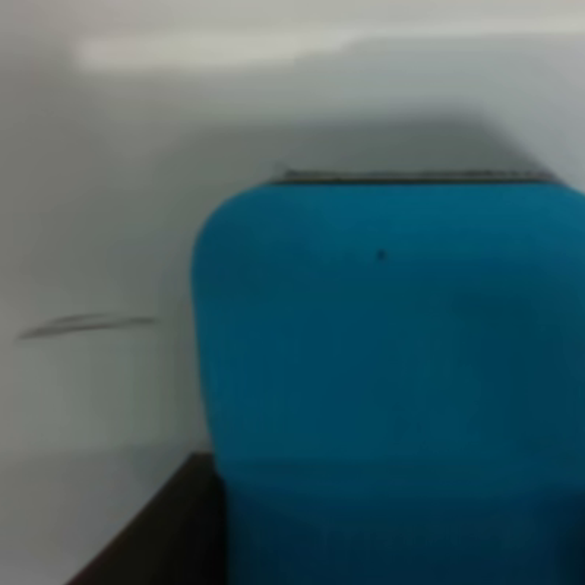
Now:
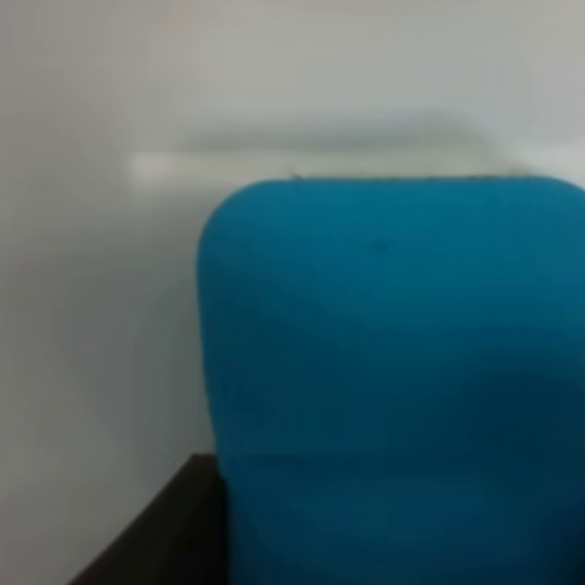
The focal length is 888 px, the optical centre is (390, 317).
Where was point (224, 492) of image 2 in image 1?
moved
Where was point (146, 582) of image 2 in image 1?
on the gripper
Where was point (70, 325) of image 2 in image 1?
out of view
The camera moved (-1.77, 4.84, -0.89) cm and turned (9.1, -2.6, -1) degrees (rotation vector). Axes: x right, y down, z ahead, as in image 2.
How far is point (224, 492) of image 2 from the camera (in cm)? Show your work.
In image 1: it moved, so can't triangulate
Depth ≈ 12.2 cm
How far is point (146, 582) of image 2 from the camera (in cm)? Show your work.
In image 1: it moves with the camera, so can't triangulate
Depth ≈ 10.7 cm
